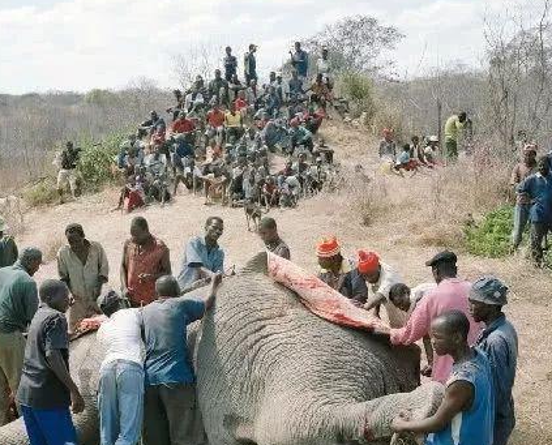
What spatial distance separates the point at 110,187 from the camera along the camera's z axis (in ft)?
70.6

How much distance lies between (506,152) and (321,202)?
3.78 metres

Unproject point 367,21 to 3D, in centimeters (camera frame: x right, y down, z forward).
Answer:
(492, -1087, 4406)

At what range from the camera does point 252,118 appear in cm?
2345

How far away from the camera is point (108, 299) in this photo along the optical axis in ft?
19.6

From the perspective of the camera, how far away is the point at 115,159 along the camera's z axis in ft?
71.9

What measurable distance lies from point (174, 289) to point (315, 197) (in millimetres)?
11795

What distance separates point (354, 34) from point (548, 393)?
38794mm

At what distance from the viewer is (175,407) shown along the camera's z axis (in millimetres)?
5381

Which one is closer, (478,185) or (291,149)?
(478,185)

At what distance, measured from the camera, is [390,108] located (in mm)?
25349

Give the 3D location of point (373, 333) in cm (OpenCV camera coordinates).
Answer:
(68, 78, 566)

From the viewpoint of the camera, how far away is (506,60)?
66.3ft

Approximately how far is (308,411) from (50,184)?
1848cm

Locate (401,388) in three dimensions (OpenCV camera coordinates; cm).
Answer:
(87, 116, 565)

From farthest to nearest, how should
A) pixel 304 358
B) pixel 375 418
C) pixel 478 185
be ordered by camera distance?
pixel 478 185, pixel 304 358, pixel 375 418

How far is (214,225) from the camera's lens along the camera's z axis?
7.15 m

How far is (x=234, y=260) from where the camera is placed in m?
13.2

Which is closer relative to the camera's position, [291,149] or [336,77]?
[291,149]

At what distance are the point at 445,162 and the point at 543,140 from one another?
7545 mm

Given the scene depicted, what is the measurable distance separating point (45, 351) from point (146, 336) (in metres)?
0.69

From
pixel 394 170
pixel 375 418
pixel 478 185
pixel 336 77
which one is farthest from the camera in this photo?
pixel 336 77

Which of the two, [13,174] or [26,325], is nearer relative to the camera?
[26,325]
